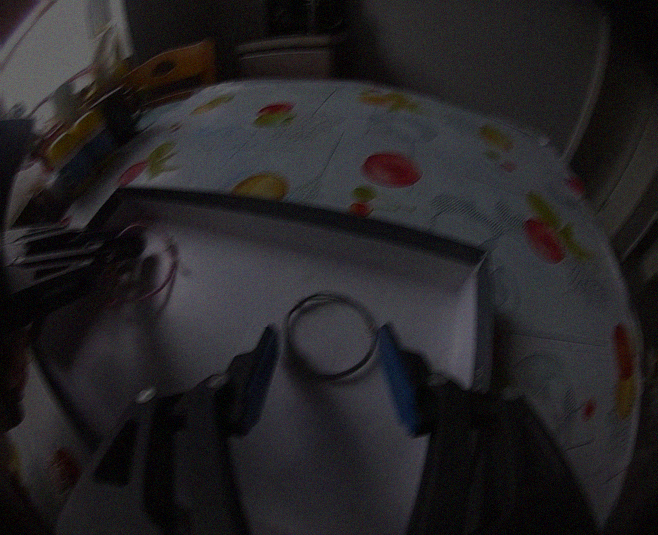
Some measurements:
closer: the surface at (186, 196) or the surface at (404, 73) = surface at (186, 196)
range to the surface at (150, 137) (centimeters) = 32
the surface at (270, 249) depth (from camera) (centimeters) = 16
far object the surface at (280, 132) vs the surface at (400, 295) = surface at (280, 132)
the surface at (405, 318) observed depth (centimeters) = 14
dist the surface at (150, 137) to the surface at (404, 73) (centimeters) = 113
